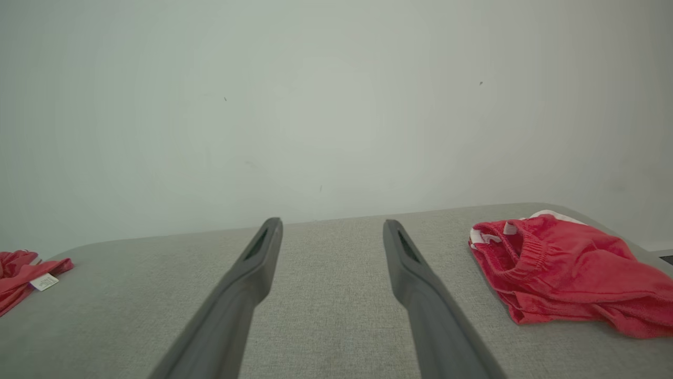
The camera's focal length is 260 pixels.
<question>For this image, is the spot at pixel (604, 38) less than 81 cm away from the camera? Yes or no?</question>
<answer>yes</answer>
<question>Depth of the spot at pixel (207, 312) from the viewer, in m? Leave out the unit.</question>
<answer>0.067</answer>
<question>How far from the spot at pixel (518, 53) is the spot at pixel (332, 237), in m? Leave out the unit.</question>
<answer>0.524</answer>
